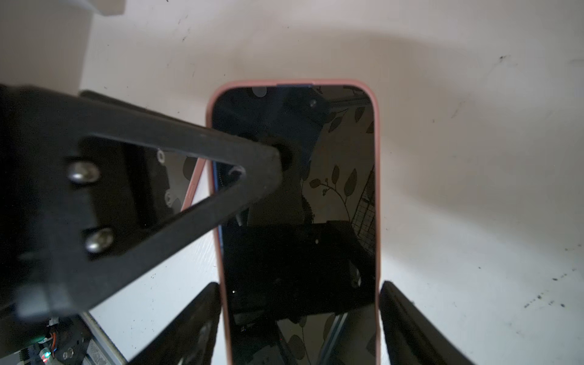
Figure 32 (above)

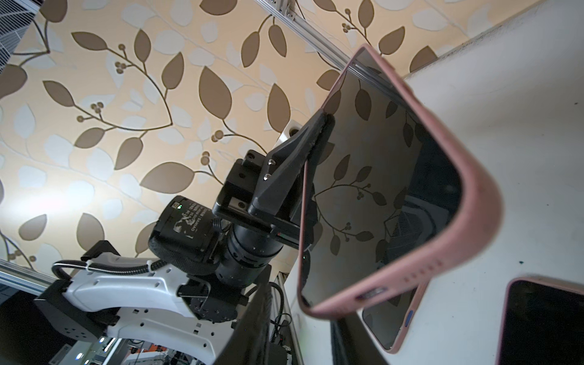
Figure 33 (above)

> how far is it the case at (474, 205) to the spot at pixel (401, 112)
It comes to 4.0 centimeters.
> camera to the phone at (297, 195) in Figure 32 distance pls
Maybe 8.5 centimeters.
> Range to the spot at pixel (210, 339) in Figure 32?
I'd say 8.5 centimeters.
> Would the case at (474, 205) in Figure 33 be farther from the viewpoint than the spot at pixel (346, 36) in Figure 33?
No
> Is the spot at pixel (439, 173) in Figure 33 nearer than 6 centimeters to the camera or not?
Yes
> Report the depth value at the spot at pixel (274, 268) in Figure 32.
I'd estimate 8.7 centimeters.
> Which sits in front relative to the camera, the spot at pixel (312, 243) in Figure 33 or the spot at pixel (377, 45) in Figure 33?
The nearer one is the spot at pixel (312, 243) in Figure 33.
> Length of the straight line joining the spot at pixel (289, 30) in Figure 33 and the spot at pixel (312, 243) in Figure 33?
About 78.8 centimeters.
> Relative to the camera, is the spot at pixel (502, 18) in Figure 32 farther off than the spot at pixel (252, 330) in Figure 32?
Yes
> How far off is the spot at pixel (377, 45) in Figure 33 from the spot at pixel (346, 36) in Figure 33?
roughly 10.2 centimeters
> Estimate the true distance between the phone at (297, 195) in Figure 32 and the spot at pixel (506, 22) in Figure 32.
About 22.8 centimeters, straight-line.
